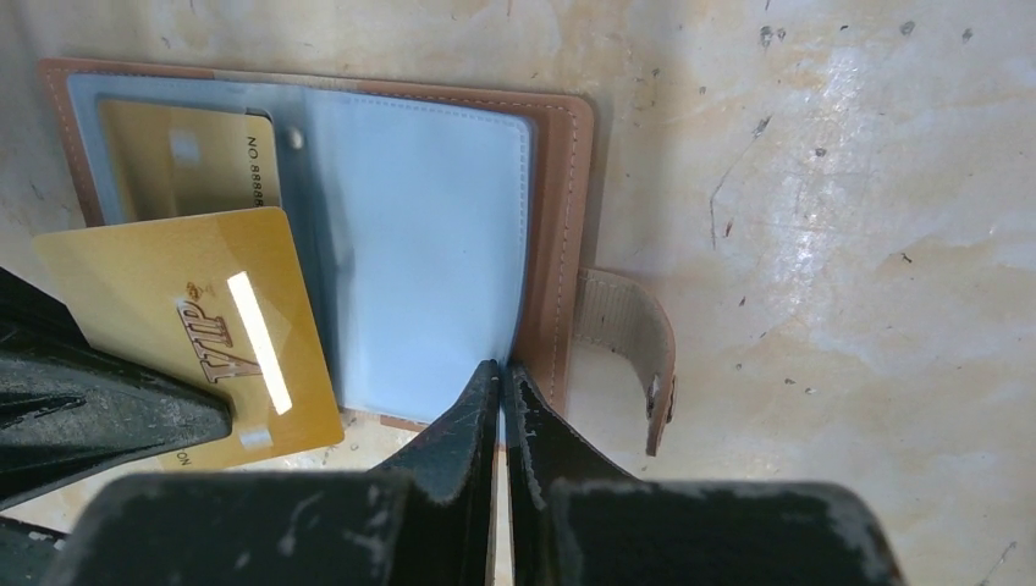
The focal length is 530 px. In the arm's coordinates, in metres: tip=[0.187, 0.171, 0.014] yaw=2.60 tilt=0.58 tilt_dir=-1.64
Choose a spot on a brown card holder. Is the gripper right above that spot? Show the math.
Brown card holder: pixel (588, 305)
Going straight down, the gripper lands at: (509, 361)
Error right in the image ≈ 0.022 m
Error up in the image ≈ 0.020 m
Image right, in the arm's axes = (cos(yaw), sin(yaw)) = (cos(2.60), sin(2.60)) = (-0.857, 0.516)
Image up, in the arm's axes = (-sin(yaw), cos(yaw)) = (-0.516, -0.857)
Move = error right * image right + error up * image up = 0.022 * (-0.857, 0.516) + 0.020 * (-0.516, -0.857) = (-0.029, -0.006) m
New position = tip + move = (0.187, 0.171) + (-0.029, -0.006) = (0.158, 0.165) m
Distance to move = sqrt((-0.029)^2 + (-0.006)^2) = 0.030 m
Lined up (within 0.02 m)? 0.030 >= 0.02, so no
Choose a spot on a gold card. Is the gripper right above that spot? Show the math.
Gold card: pixel (181, 287)
Going straight down, the gripper lands at: (509, 361)
Error right in the image ≈ -0.080 m
Error up in the image ≈ 0.024 m
Image right, in the arm's axes = (cos(yaw), sin(yaw)) = (cos(2.60), sin(2.60)) = (-0.857, 0.516)
Image up, in the arm's axes = (-sin(yaw), cos(yaw)) = (-0.516, -0.857)
Move = error right * image right + error up * image up = -0.080 * (-0.857, 0.516) + 0.024 * (-0.516, -0.857) = (0.056, -0.062) m
New position = tip + move = (0.187, 0.171) + (0.056, -0.062) = (0.243, 0.109) m
Distance to move = sqrt(0.056^2 + (-0.062)^2) = 0.084 m
Lined up (within 0.02 m)? 0.084 >= 0.02, so no
